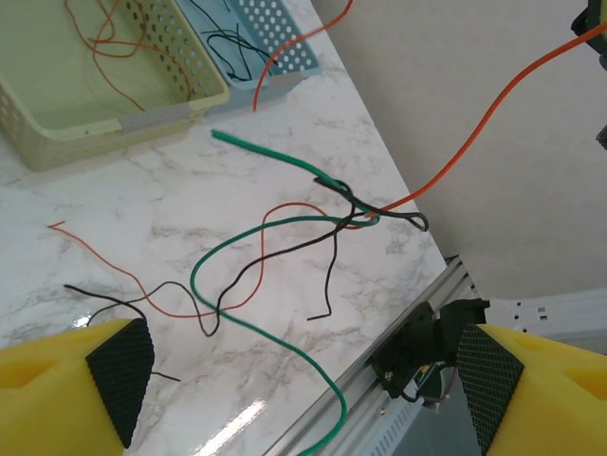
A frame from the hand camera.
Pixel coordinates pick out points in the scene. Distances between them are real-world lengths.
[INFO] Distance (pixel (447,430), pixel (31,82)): 72.5 cm.
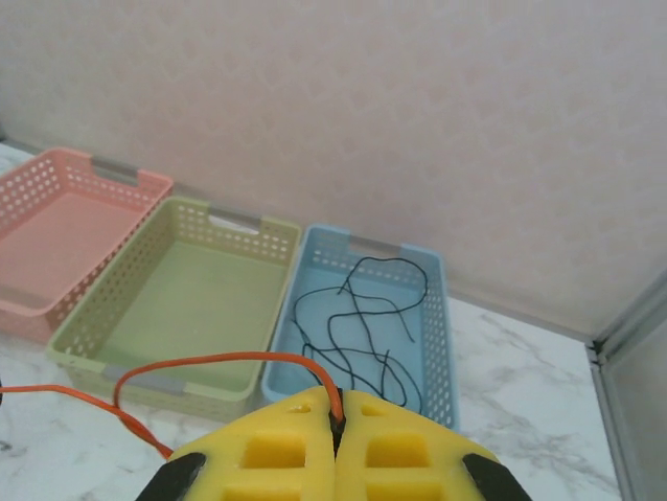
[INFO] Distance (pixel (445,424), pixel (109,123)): 70.2 cm.
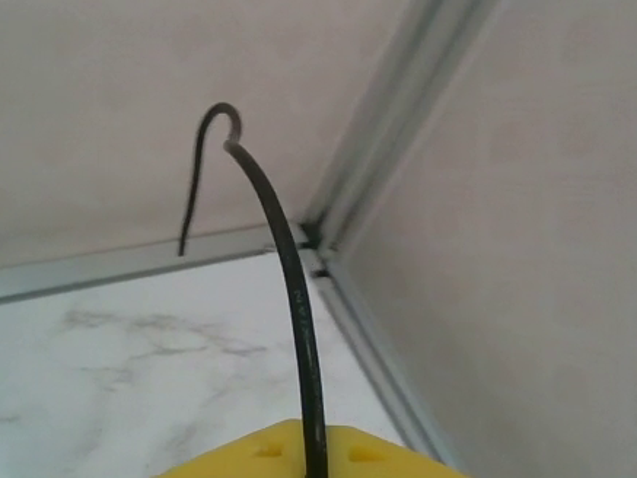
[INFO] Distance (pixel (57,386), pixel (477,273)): 26.8 cm.
